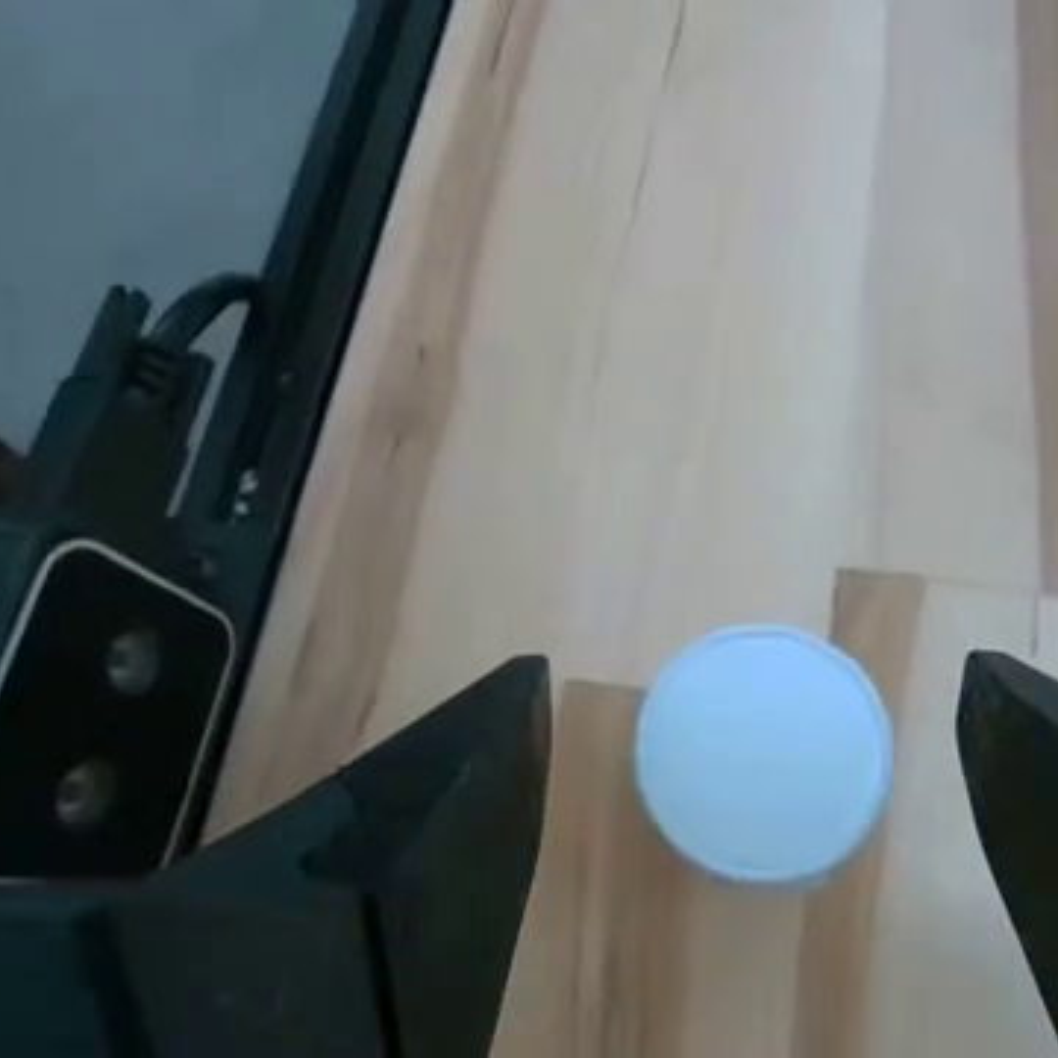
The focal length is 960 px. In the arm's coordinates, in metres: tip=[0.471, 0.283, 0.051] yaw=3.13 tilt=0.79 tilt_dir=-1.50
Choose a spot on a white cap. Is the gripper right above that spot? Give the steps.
White cap: pixel (765, 733)
Going straight down, the gripper lands at: (760, 692)
Error right in the image: about 0.000 m
Error up in the image: about -0.008 m
Image right, in the arm's axes = (cos(yaw), sin(yaw)) = (cos(3.13), sin(3.13)) = (-1.000, 0.012)
Image up, in the arm's axes = (-sin(yaw), cos(yaw)) = (-0.012, -1.000)
Move = error right * image right + error up * image up = 0.000 * (-1.000, 0.012) + (-0.008) * (-0.012, -1.000) = (0.000, 0.008) m
Target = tip + move = (0.471, 0.283) + (0.000, 0.008) = (0.471, 0.291) m
Length of the move = sqrt(0.000^2 + 0.008^2) = 0.008 m
Lined up (within 0.02 m)? 0.008 < 0.02, so yes
